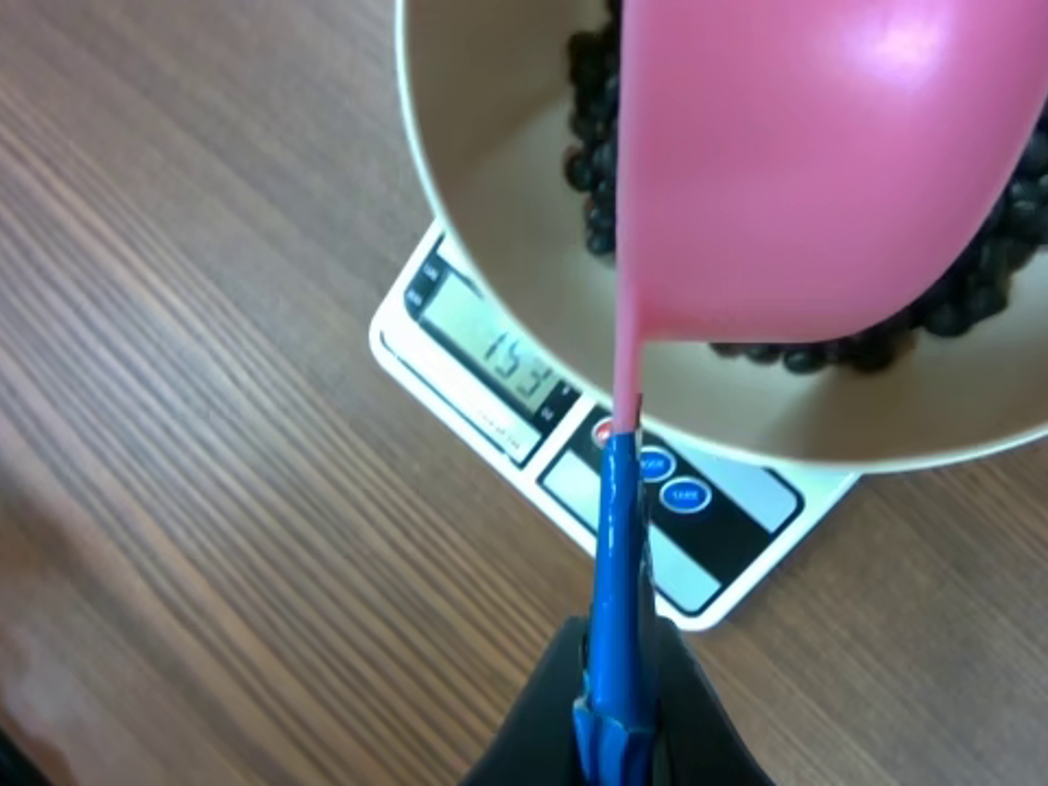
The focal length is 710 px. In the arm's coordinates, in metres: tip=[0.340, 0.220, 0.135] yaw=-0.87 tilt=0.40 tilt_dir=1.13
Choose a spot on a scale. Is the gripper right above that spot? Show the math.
Scale: pixel (732, 511)
Where the gripper would land: (693, 482)
Gap right in the image ≈ 0.012 m
Gap up in the image ≈ -0.009 m
Image right, in the arm's axes = (cos(yaw), sin(yaw)) = (cos(-0.87), sin(-0.87)) = (0.645, -0.764)
Image up, in the arm's axes = (-sin(yaw), cos(yaw)) = (0.764, 0.645)
Move = gap right · image right + gap up · image up = 0.012 · (0.645, -0.764) + (-0.009) · (0.764, 0.645) = (0.001, -0.015) m
New position = tip + move = (0.340, 0.220) + (0.001, -0.015) = (0.341, 0.205) m
Distance to move = √(0.001² + (-0.015)²) = 0.015 m
Lined up (within 0.02 m)? 0.015 < 0.02, so yes
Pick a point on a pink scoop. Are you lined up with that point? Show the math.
Pink scoop: pixel (830, 116)
Where the gripper would land: (693, 482)
Gap right in the image ≈ 0.025 m
Gap up in the image ≈ 0.067 m
Image right, in the arm's axes = (cos(yaw), sin(yaw)) = (cos(-0.87), sin(-0.87)) = (0.645, -0.764)
Image up, in the arm's axes = (-sin(yaw), cos(yaw)) = (0.764, 0.645)
Move = gap right · image right + gap up · image up = 0.025 · (0.645, -0.764) + 0.067 · (0.764, 0.645) = (0.067, 0.024) m
New position = tip + move = (0.340, 0.220) + (0.067, 0.024) = (0.407, 0.244) m
Distance to move = √(0.067² + 0.024²) = 0.071 m
Lined up (within 0.02 m)? 0.071 ≥ 0.02, so no
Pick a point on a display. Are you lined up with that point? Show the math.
Display: pixel (457, 315)
Where the gripper would land: (693, 482)
Gap right in the image ≈ -0.077 m
Gap up in the image ≈ 0.051 m
Image right, in the arm's axes = (cos(yaw), sin(yaw)) = (cos(-0.87), sin(-0.87)) = (0.645, -0.764)
Image up, in the arm's axes = (-sin(yaw), cos(yaw)) = (0.764, 0.645)
Move = gap right · image right + gap up · image up = -0.077 · (0.645, -0.764) + 0.051 · (0.764, 0.645) = (-0.011, 0.092) m
New position = tip + move = (0.340, 0.220) + (-0.011, 0.092) = (0.329, 0.312) m
Distance to move = √((-0.011)² + 0.092²) = 0.093 m
Lined up (within 0.02 m)? 0.093 ≥ 0.02, so no
